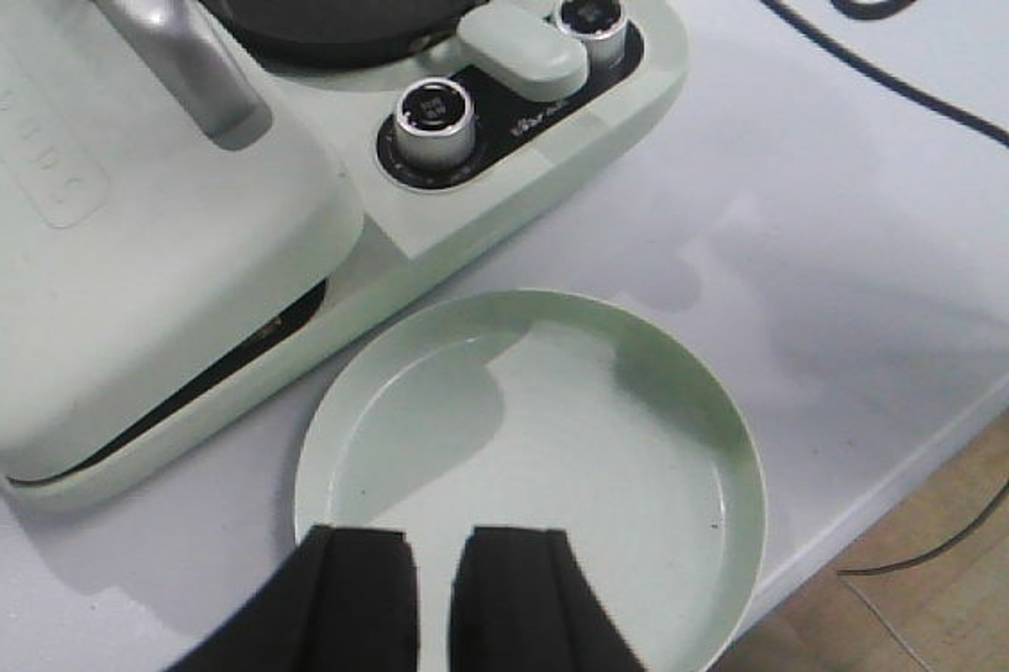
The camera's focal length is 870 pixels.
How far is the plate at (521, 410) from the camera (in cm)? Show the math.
Physical size ≈ 18.6 cm
Edges: (295, 525), (761, 474)
Size in the image = √((761 − 295)² + (525 − 474)²) = 469 px
Distance = focal length × physical size / size in the image = 870 × 18.6 / 469 = 34.5 cm
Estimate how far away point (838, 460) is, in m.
0.367
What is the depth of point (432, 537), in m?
0.356
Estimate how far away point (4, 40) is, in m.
0.338
